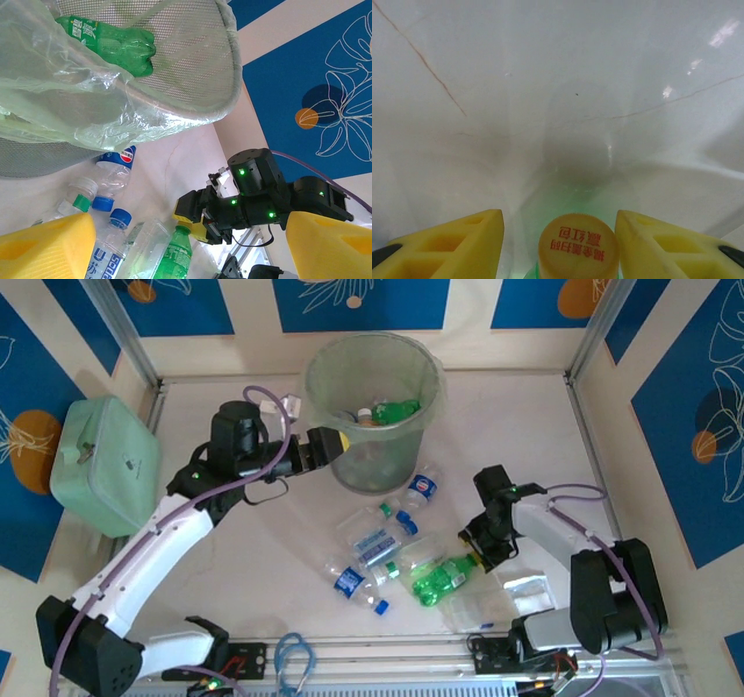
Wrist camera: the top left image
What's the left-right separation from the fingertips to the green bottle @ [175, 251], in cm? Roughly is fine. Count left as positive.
2
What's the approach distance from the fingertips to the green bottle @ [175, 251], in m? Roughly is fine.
0.20
